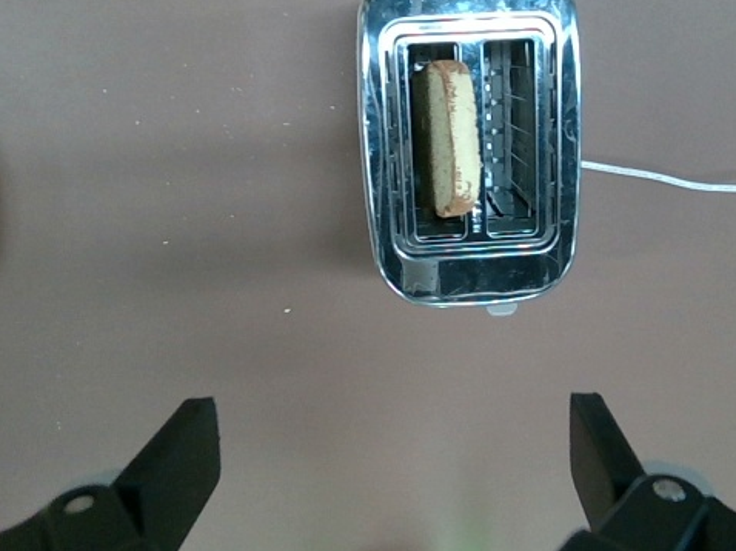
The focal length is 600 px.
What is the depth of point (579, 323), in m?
0.646
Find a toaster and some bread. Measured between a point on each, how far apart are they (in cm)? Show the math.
Toaster: pixel (495, 13), depth: about 39.7 cm
Bread: pixel (442, 86), depth: about 37.6 cm
Offset across the image: about 6.4 cm
Depth offset = 39.7 - 37.6 = 2.1 cm
Total distance = sqrt(offset across the image^2 + depth offset^2) = sqrt(6.4^2 + 2.1^2) = 6.7 cm
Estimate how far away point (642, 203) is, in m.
0.621
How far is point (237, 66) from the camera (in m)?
0.571
